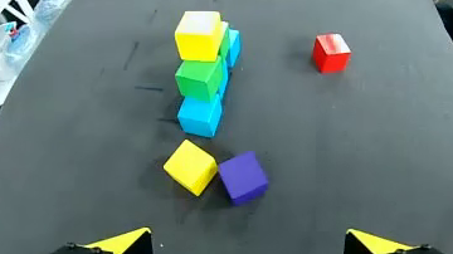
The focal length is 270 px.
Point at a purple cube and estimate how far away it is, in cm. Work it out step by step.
Pixel: (244, 180)
Edge pixels: (225, 187), (261, 169)
Apparent size = sqrt((261 - 225)^2 + (187 - 169)^2) = 40 px
Physical size ≈ 3.1 cm
Depth = focal length * physical size / apparent size = 270 * 3.1 / 40 = 20.9 cm
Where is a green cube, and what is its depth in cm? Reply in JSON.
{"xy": [198, 77], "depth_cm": 20.5}
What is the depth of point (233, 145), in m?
0.243
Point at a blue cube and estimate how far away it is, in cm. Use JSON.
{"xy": [200, 117], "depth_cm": 22.3}
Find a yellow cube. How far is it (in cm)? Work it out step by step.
Pixel: (191, 167)
Edge pixels: (173, 153), (210, 180)
Apparent size = sqrt((210 - 173)^2 + (180 - 153)^2) = 46 px
Physical size ≈ 3.6 cm
Depth = focal length * physical size / apparent size = 270 * 3.6 / 46 = 21.1 cm
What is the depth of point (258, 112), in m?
0.259
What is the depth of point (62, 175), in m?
0.229
